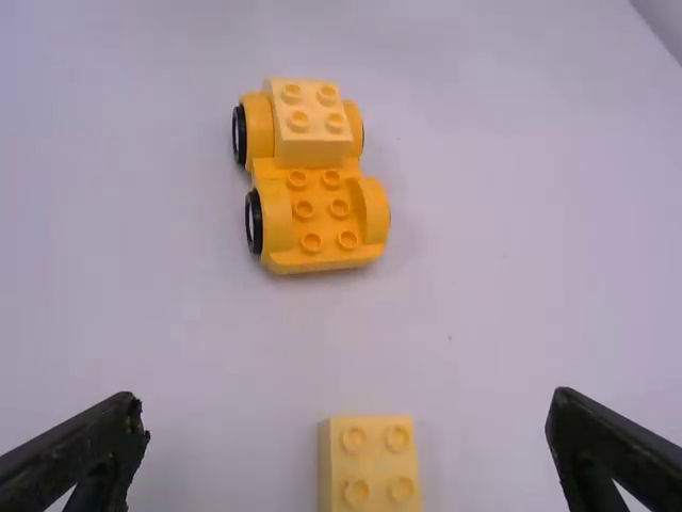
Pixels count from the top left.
From where the camera is, is the loose brick located at (370, 465) the more distant one compared to the paler block located at (314, 144)? (Y/N)
Answer:
N.
From where the camera is, is the point at (408, 253) the more distant one compared to the point at (68, 435)? (Y/N)
Answer:
Y.
From where the camera is, is the point at (567, 181) the more distant one compared to the point at (204, 256)? (Y/N)
Answer:
Y.
From where the camera is, is the point at (659, 162) the more distant one compared to the point at (200, 328)? (Y/N)
Answer:
Y.
Estimate depth: the point at (632, 235). Tell me briefly.
Answer:
268 millimeters.
Estimate, in the real 3D scene, the distance from the paler block located at (314, 144) to the loose brick located at (370, 465). Answer in a sentence.
Answer:
I'd say 126 millimeters.
If I drew a straight line from the point at (567, 181) to the point at (632, 235), how long would it be? Tell me briefly.
Answer:
Straight line: 54 millimeters.
